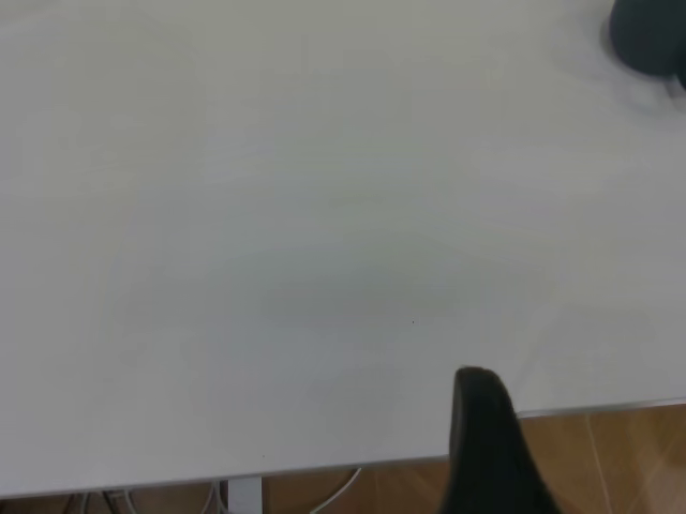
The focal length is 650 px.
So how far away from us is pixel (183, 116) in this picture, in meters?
0.582
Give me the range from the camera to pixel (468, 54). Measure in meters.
0.605
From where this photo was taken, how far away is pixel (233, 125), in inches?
22.7
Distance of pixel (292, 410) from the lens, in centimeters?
47.0
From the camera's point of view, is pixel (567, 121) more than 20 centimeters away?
Yes.
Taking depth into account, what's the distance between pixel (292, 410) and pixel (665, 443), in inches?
51.9
